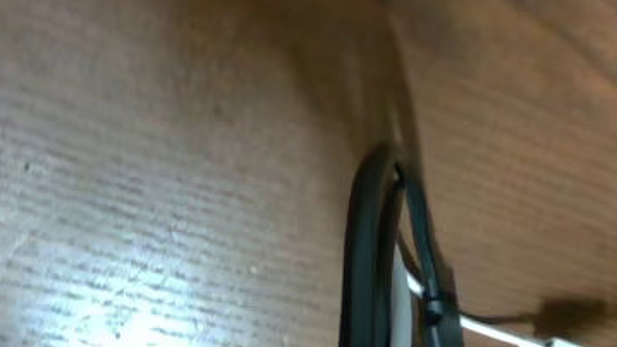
### Tell me the distance from the camera to pixel (562, 265).
~17.9 cm

### Please estimate how far pixel (516, 284) lies from pixel (263, 299).
~8.3 cm

### how far pixel (95, 176) from pixel (526, 280)
~13.4 cm

